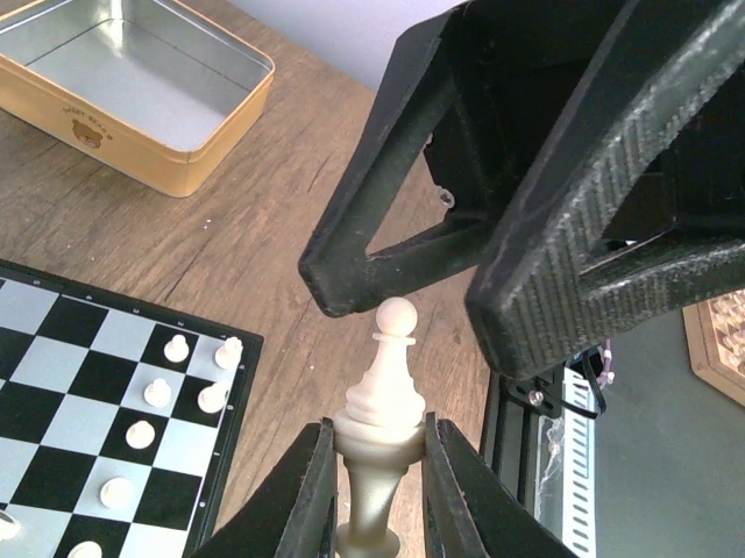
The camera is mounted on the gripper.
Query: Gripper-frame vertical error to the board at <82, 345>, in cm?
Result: 9.3 cm down
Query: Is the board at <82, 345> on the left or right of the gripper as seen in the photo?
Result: Left
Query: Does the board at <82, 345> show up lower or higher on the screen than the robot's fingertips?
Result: Higher
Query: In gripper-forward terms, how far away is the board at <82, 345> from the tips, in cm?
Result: 18.3 cm
